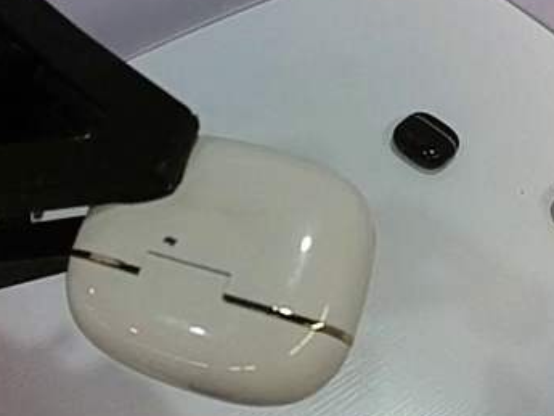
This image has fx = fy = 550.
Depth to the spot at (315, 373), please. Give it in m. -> 0.082 m.
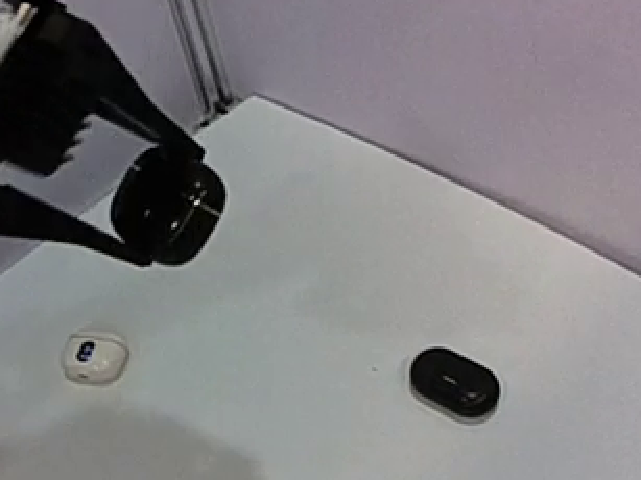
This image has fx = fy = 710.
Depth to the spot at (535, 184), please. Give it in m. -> 0.585 m.
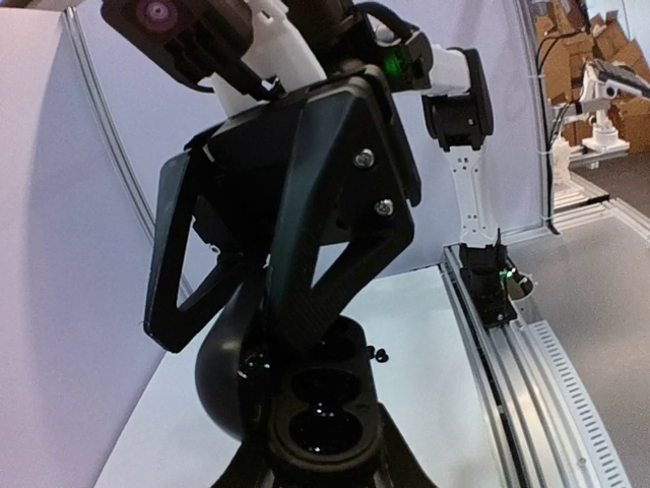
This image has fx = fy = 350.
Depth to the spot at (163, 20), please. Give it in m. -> 0.089 m.
